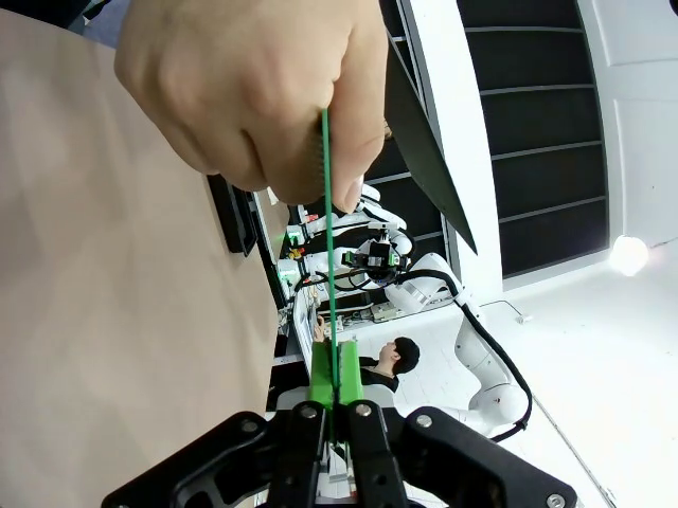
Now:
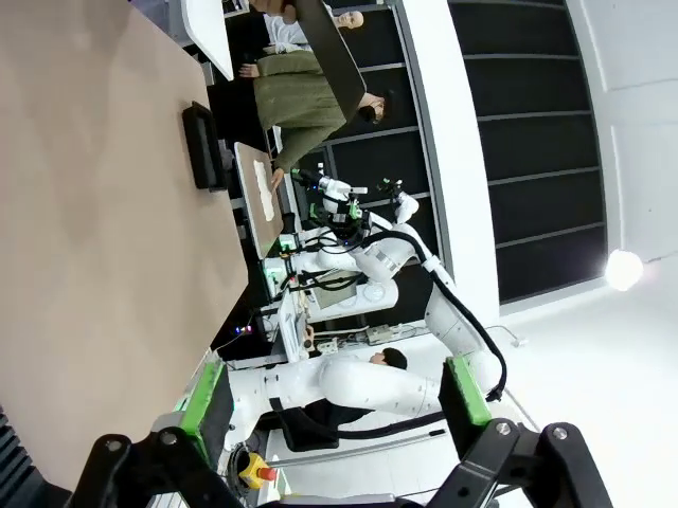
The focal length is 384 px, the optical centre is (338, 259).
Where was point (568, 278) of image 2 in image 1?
[570, 252]
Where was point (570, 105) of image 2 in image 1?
[573, 78]
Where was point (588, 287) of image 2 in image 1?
[590, 261]
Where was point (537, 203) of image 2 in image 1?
[540, 178]
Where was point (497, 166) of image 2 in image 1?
[500, 140]
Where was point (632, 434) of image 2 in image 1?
[634, 414]
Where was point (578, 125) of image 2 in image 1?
[581, 99]
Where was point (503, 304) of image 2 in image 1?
[506, 278]
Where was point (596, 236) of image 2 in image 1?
[598, 210]
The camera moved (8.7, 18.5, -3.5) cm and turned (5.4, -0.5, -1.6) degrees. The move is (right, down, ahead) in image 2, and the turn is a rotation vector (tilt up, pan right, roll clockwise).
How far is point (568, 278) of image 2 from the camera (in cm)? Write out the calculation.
In image 1: (570, 252)
Lens distortion: too large to triangulate
Depth by eye: about 526.1 cm
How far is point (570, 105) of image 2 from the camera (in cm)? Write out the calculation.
In image 1: (573, 78)
Lens distortion: too large to triangulate
Depth by eye: about 471.1 cm
